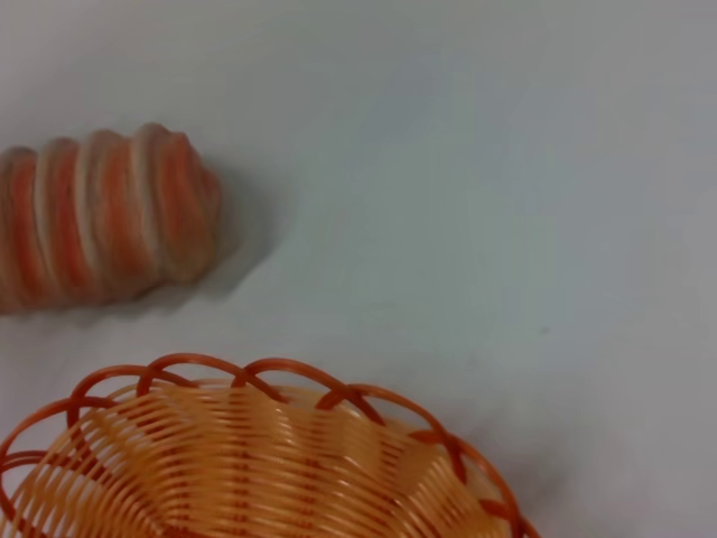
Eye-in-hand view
what depth is the spot at (508, 28) at
(Unit: inches) Round it. Just the number.
12
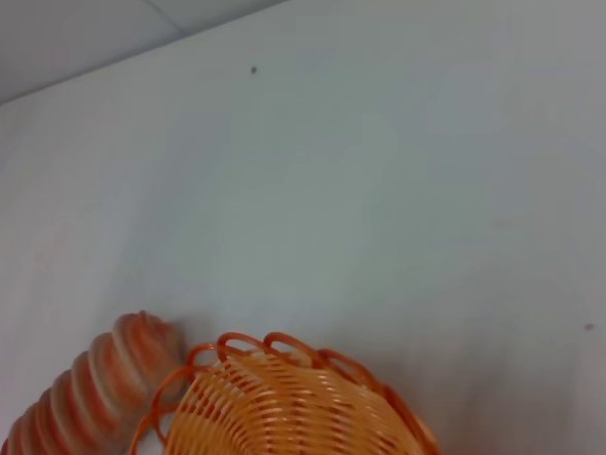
what depth is the basket at pixel (287, 411) at
(Unit: inches) Round it. Just the number.
11
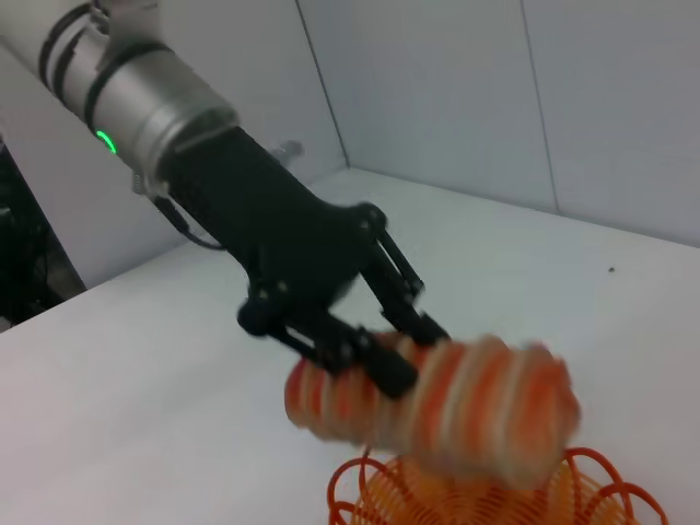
what depth is the spot at (73, 493) at
(Unit: inches) Round it. Just the number.
20
